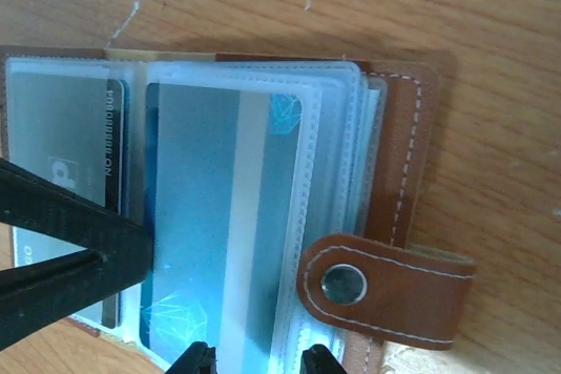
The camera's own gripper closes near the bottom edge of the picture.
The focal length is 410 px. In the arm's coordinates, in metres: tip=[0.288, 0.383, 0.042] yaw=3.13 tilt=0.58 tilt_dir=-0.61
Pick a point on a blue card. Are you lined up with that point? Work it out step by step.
Blue card: pixel (205, 202)
Spot straight below the gripper: (280, 342)
Gap right in the image: about -0.023 m
Gap up in the image: about 0.035 m
Image right, in the arm's axes = (cos(yaw), sin(yaw)) = (cos(3.13), sin(3.13)) = (-1.000, 0.012)
Image up, in the arm's axes = (-sin(yaw), cos(yaw)) = (-0.012, -1.000)
Move = gap right * image right + gap up * image up = -0.023 * (-1.000, 0.012) + 0.035 * (-0.012, -1.000) = (0.023, -0.035) m
Target = tip + move = (0.288, 0.383) + (0.023, -0.035) = (0.311, 0.348) m
Distance to move = sqrt(0.023^2 + (-0.035)^2) = 0.042 m
Lined up (within 0.02 m)? 0.042 >= 0.02, so no
